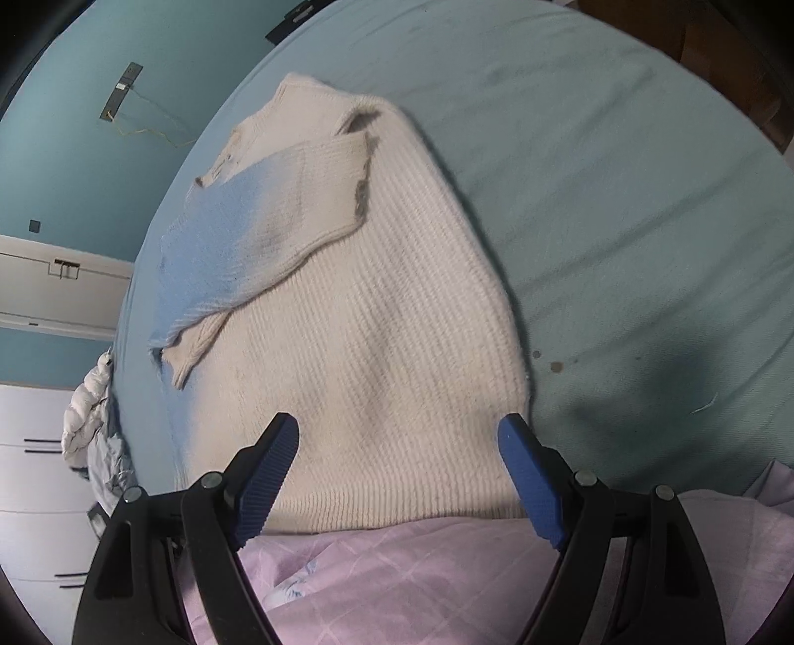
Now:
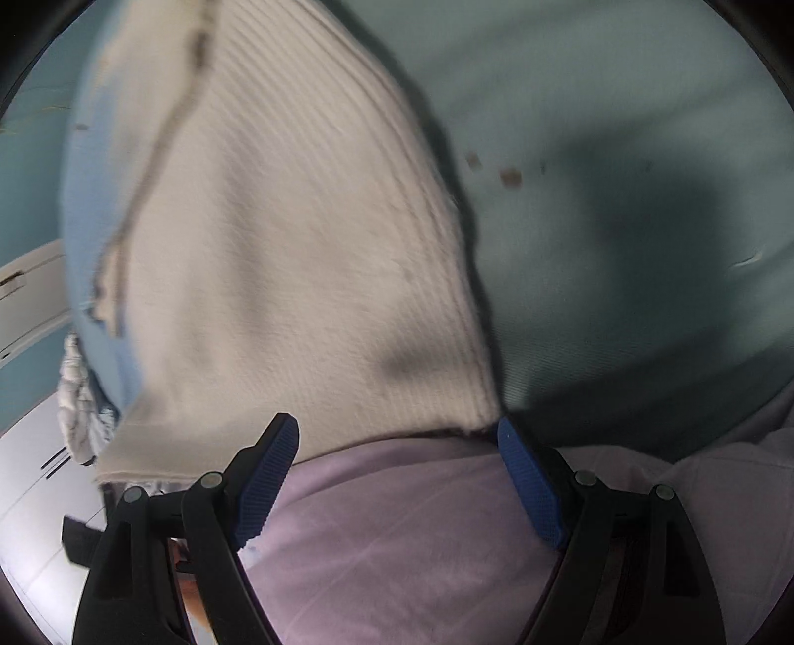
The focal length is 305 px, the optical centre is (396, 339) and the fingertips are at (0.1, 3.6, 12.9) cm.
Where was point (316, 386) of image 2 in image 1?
[409, 479]
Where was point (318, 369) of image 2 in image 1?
[415, 468]
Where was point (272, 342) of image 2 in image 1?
[380, 444]
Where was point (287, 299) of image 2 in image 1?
[403, 418]
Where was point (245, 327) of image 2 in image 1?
[359, 429]
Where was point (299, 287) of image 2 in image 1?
[414, 413]
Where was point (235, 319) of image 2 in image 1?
[351, 421]
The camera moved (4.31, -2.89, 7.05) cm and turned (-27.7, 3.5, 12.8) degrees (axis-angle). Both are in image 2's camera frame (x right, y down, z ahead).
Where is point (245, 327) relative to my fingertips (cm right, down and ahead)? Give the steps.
In image 1: (359, 429)
Lens distortion: too large to triangulate
Estimated depth ≈ 16.7 cm
Right of the camera ≈ -9.1 cm
Down from the camera ≈ -0.7 cm
Offset = (right, down, depth) − fingertips = (-9.1, -0.7, 16.7) − (0.1, 3.6, 12.9) = (-9.2, -4.3, 3.8) cm
Would closing now pinch that exact spot? no
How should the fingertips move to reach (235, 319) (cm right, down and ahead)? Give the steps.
In image 1: (351, 421)
Lens distortion: too large to triangulate
Estimated depth ≈ 16.7 cm
Right of the camera ≈ -9.8 cm
Down from the camera ≈ -1.2 cm
Offset = (right, down, depth) − fingertips = (-9.8, -1.2, 16.7) − (0.1, 3.6, 12.9) = (-9.9, -4.8, 3.8) cm
Would closing now pinch that exact spot? no
